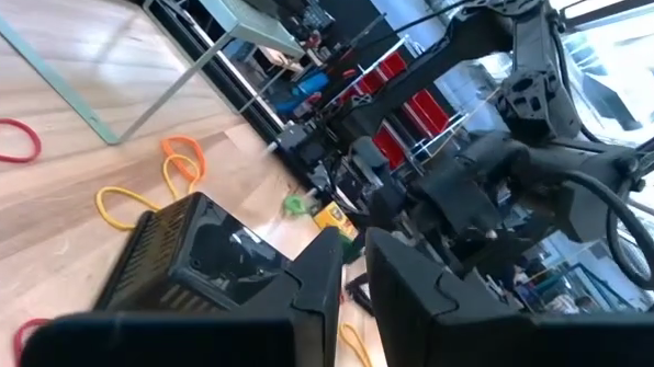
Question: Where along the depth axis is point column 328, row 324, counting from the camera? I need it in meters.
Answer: 0.069 m from the camera.

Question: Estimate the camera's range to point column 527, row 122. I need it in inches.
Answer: 12.6 in from the camera.

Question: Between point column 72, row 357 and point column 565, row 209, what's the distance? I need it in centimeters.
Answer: Around 30.5 cm, point to point.

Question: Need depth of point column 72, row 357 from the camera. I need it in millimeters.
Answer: Roughly 35 mm.

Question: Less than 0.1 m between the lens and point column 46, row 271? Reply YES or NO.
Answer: NO

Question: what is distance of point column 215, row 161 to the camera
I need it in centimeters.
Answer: Point column 215, row 161 sits about 43.4 cm away.

